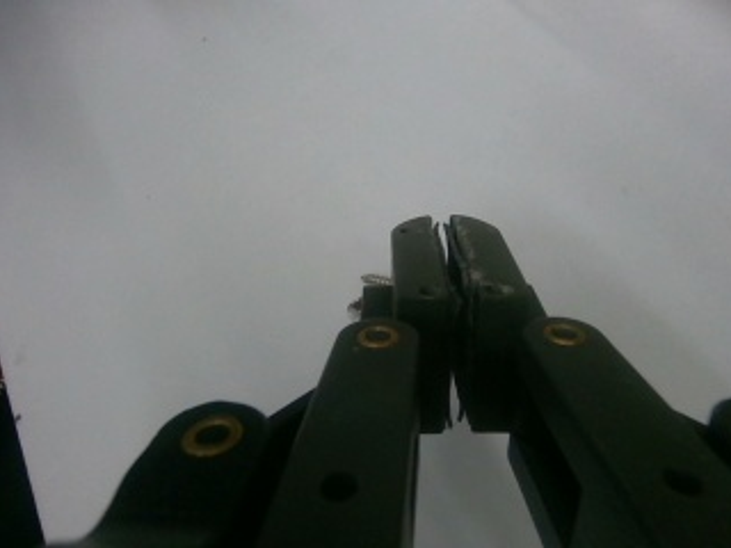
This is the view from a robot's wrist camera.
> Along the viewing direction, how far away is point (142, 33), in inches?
8.8 in
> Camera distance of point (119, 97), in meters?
0.211 m
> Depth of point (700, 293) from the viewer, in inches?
4.5 in
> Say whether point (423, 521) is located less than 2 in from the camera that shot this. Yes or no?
no
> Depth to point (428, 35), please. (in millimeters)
174 mm
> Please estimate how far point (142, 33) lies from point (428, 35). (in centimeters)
13.1 cm
